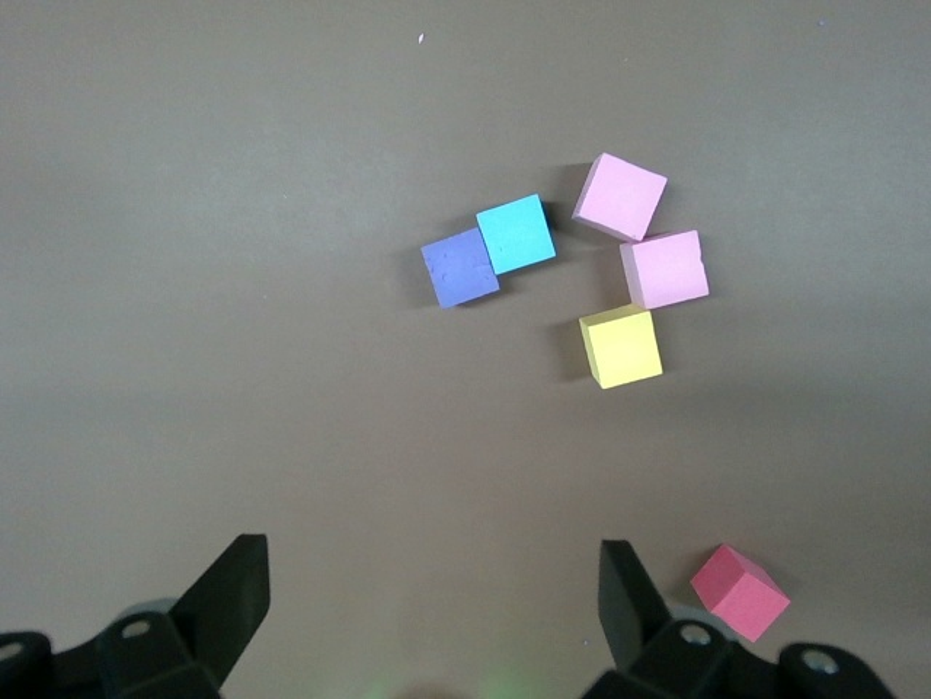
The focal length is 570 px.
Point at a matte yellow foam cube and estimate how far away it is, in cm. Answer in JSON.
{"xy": [618, 335], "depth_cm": 53.7}
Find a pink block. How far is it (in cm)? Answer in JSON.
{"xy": [621, 192], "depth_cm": 51.2}
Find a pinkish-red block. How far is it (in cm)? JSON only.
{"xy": [735, 589], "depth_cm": 57.9}
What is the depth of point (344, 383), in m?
0.620
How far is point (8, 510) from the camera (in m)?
0.669
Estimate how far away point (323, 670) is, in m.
0.690
